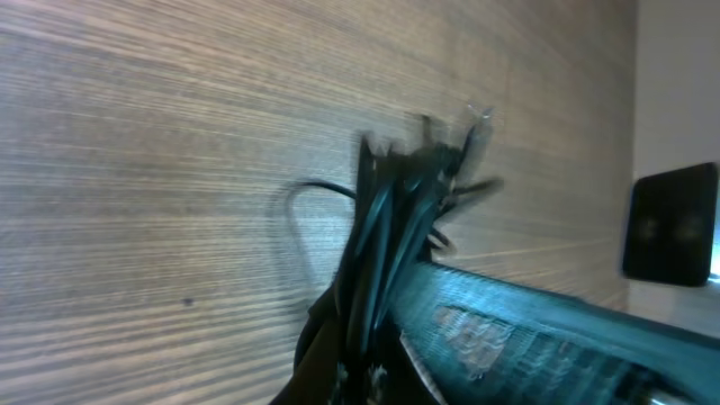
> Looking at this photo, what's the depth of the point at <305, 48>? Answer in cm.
24.1 cm.
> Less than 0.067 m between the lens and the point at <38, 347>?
No.
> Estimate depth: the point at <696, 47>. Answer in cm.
64.7 cm.
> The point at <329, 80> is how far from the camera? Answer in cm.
25.3 cm.
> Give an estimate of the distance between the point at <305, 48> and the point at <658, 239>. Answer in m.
0.216 m.
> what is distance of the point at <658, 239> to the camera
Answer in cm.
13.7 cm.
